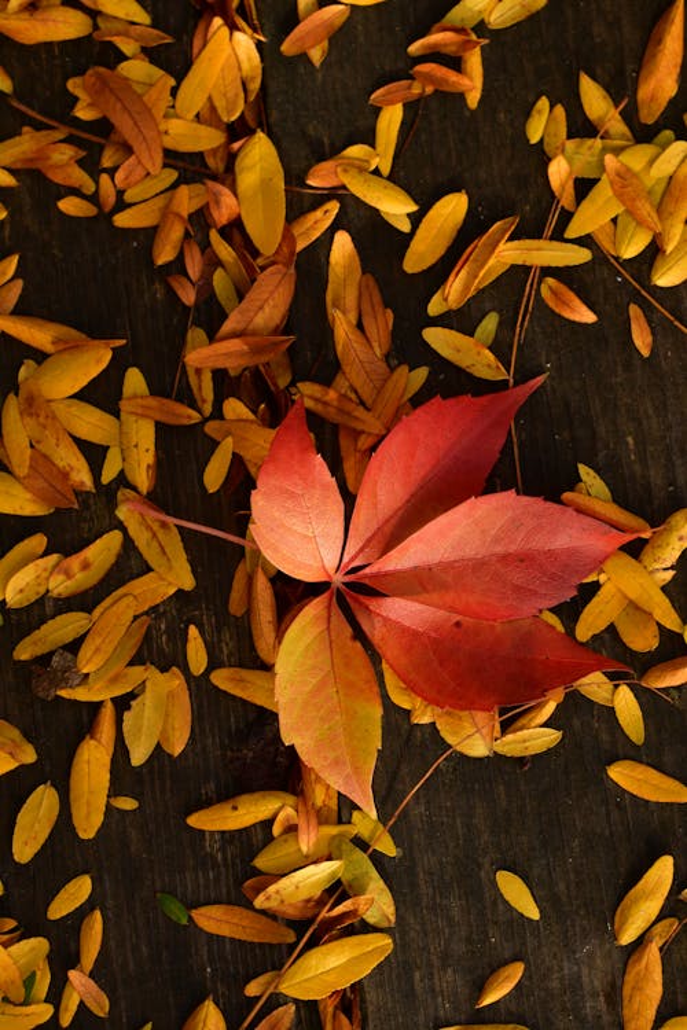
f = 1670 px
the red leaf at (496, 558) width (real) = 29 mm
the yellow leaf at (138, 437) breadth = 9 mm
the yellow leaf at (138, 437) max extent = 32 mm
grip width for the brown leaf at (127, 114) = 10 mm
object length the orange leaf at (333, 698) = 50 mm
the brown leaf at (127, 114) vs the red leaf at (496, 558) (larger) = the red leaf
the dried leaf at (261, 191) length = 31 mm
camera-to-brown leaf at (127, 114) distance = 424 mm
